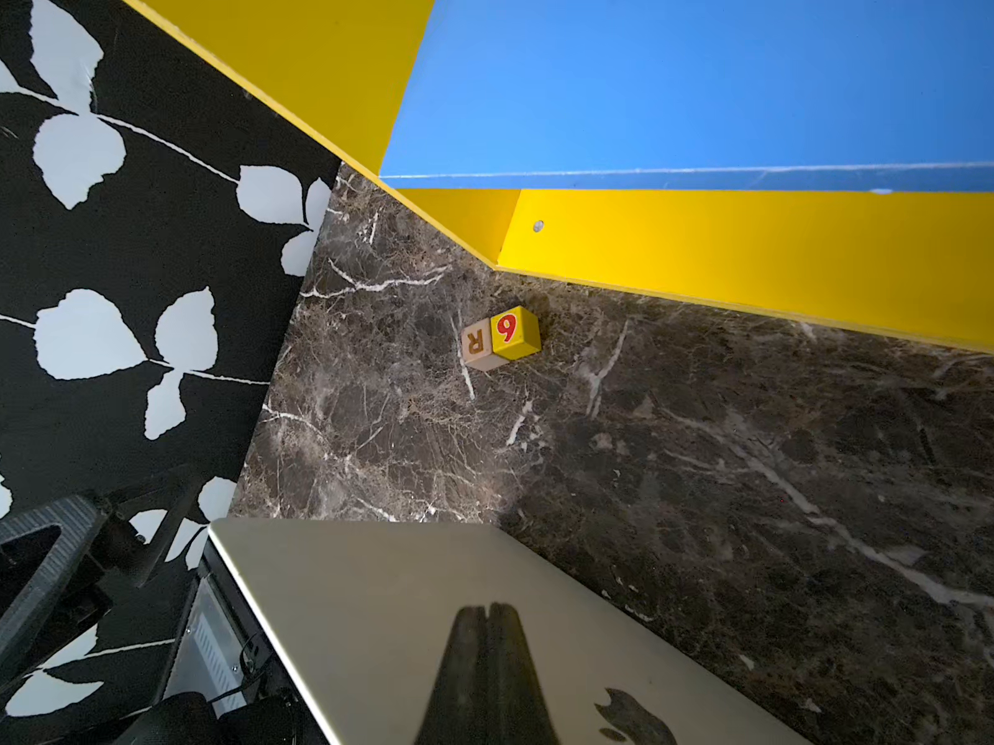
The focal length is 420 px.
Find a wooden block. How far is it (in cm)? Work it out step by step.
Pixel: (513, 327)
Endpoints: (491, 336), (538, 329)
Size in pixels = √((538 − 491)² + (336 − 329)²) = 48 px
Real size ≈ 3.7 cm
Depth = focal length × real size / size in pixels = 420 × 3.7 / 48 = 32.4 cm
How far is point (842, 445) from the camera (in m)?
0.220
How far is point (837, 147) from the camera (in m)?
0.126
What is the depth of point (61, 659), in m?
0.547
